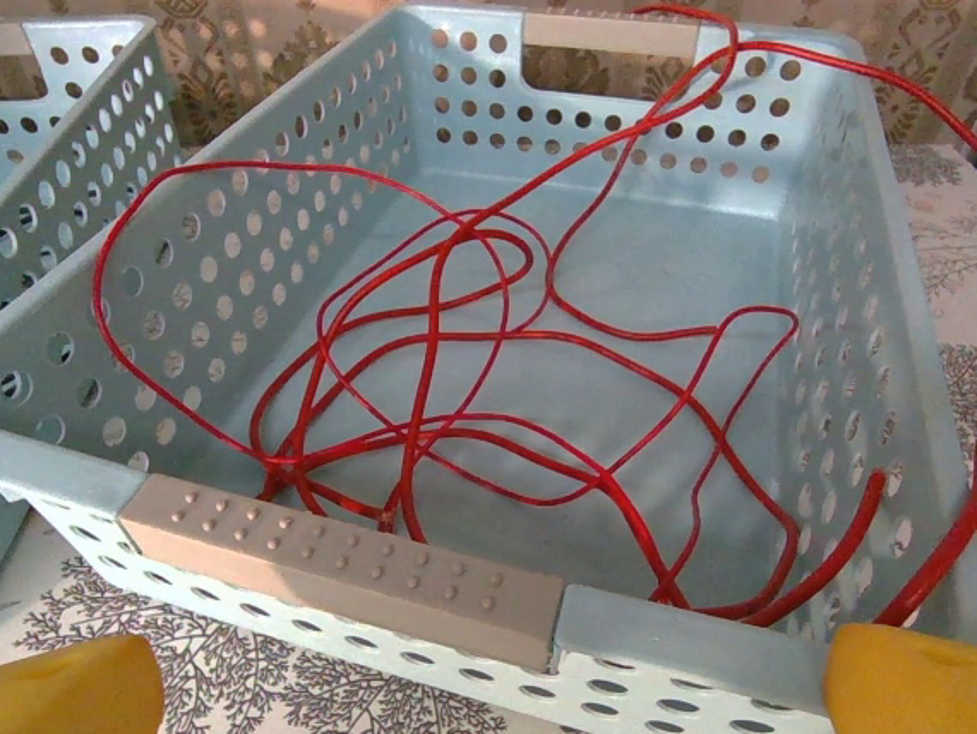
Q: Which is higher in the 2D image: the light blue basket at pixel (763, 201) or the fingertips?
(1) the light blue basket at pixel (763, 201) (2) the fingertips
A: (1) the light blue basket at pixel (763, 201)
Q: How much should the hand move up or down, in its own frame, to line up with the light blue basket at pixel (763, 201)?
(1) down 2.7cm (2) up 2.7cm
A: (2) up 2.7cm
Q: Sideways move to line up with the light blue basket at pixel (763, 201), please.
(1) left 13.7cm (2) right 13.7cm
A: (2) right 13.7cm
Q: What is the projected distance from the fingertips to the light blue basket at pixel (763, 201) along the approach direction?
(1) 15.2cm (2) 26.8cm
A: (2) 26.8cm
